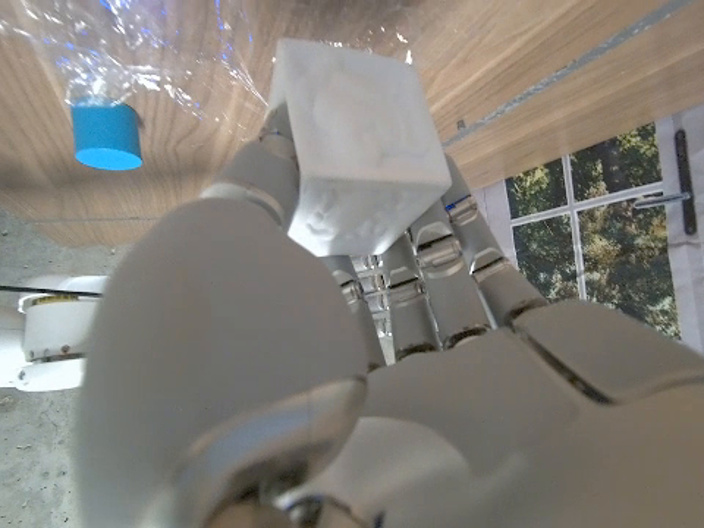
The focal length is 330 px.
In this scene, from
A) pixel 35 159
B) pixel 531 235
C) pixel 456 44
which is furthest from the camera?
pixel 531 235

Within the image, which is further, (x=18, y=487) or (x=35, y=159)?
(x=18, y=487)

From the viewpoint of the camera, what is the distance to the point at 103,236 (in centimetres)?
62.9

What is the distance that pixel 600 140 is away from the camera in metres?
0.46

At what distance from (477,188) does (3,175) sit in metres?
0.68

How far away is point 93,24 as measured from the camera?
181mm

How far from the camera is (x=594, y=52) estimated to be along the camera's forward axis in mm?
256

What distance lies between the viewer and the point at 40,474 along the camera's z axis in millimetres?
635

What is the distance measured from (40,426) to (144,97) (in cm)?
70.9

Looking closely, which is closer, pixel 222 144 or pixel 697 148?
pixel 222 144

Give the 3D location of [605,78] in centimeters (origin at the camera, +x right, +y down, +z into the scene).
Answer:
(24.0, -16.1, 29.9)

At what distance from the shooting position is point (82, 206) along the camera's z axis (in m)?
0.46

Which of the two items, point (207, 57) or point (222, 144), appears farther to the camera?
point (222, 144)

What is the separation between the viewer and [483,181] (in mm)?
600

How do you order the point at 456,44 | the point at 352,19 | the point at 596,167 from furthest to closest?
the point at 596,167 > the point at 456,44 > the point at 352,19

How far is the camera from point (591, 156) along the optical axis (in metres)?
0.49

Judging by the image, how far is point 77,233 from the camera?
0.58 metres

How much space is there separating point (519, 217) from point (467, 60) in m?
0.42

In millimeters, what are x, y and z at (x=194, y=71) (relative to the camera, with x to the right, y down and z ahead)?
(-104, -117, 225)

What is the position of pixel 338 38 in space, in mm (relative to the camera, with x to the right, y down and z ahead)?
(-8, -131, 210)

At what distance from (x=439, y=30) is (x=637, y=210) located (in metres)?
0.42

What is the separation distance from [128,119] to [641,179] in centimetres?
59.7

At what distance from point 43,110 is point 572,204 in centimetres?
63.9
